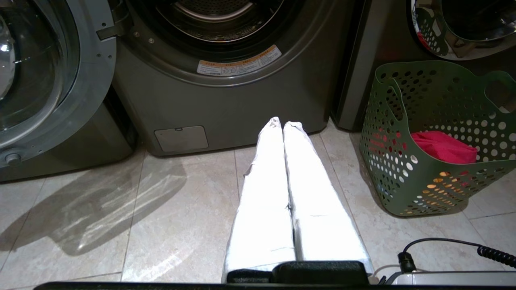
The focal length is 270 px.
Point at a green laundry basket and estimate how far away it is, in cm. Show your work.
Position in the image: (427, 97)
Edge pixels: (437, 60), (437, 213)
Span in the image = 213 − 60 = 153 px
True span ≈ 44.8 cm
Distance from the camera = focal length × true span ÷ span in the image = 270 × 44.8 ÷ 153 = 79.1 cm
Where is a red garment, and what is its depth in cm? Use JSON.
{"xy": [443, 147], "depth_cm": 70.1}
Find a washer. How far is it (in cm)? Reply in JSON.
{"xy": [228, 63], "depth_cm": 74.6}
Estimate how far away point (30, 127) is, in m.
0.56
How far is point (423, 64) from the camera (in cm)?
78.0
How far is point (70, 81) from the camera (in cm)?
54.5
